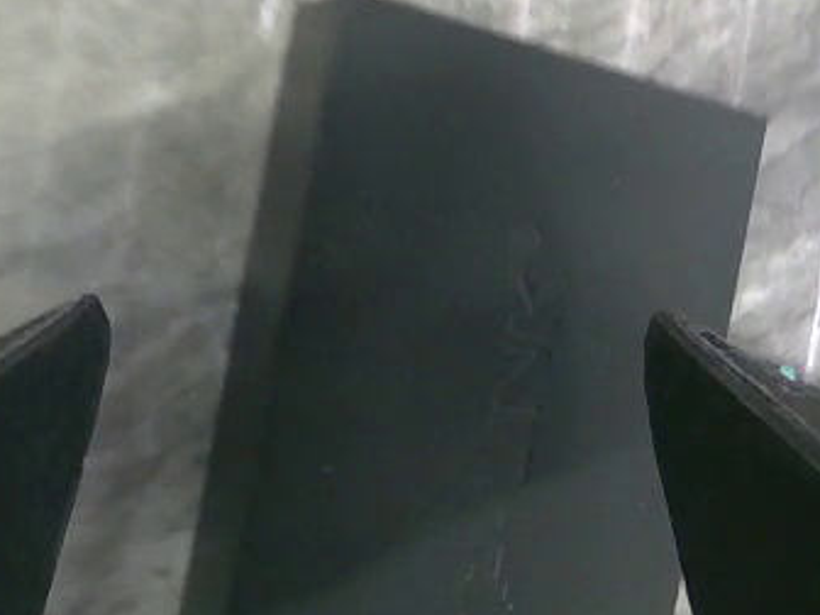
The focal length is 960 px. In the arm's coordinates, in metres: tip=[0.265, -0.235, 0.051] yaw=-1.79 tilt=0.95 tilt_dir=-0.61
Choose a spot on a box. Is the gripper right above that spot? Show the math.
Box: pixel (489, 406)
Where the gripper would land: (339, 318)
Error right in the image ≈ 0.031 m
Error up in the image ≈ -0.018 m
Image right, in the arm's axes = (cos(yaw), sin(yaw)) = (cos(-1.79), sin(-1.79)) = (-0.217, -0.976)
Image up, in the arm's axes = (-sin(yaw), cos(yaw)) = (0.976, -0.217)
Move = error right × image right + error up × image up = 0.031 × (-0.217, -0.976) + (-0.018) × (0.976, -0.217) = (-0.024, -0.026) m
New position = tip + move = (0.265, -0.235) + (-0.024, -0.026) = (0.241, -0.261) m
Length of the move = √((-0.024)² + (-0.026)²) = 0.035 m
Lined up (within 0.02 m)? 0.035 ≥ 0.02, so no
